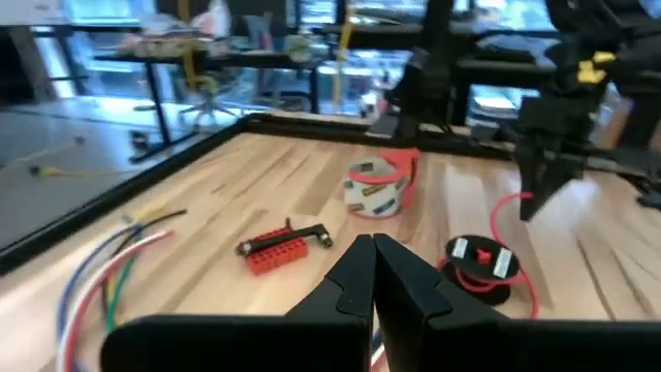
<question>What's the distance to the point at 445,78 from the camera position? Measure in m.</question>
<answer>0.592</answer>
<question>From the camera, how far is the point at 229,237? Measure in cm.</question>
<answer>40.6</answer>
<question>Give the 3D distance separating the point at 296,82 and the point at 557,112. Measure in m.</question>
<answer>2.850</answer>
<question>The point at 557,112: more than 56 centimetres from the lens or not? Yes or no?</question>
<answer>no</answer>
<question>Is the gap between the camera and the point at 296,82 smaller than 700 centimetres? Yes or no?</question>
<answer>yes</answer>
